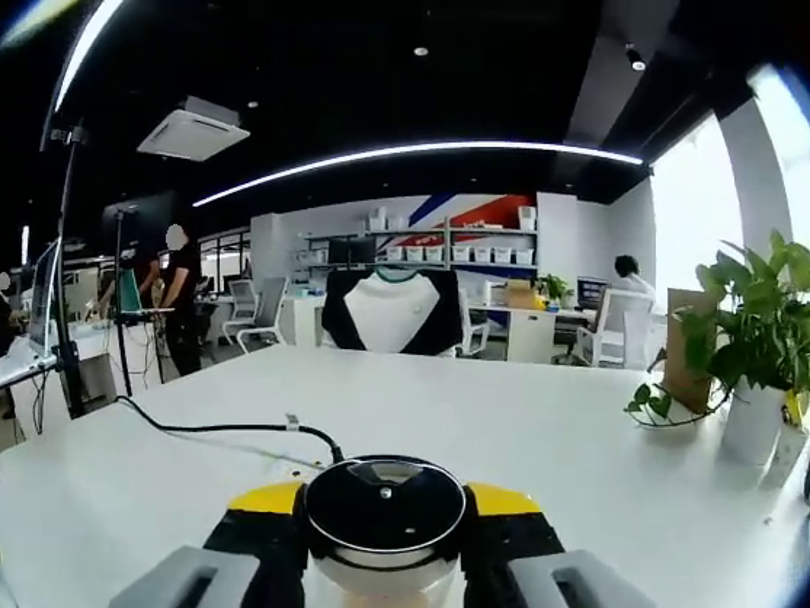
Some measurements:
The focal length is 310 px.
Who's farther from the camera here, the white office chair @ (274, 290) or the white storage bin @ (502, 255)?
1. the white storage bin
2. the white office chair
1
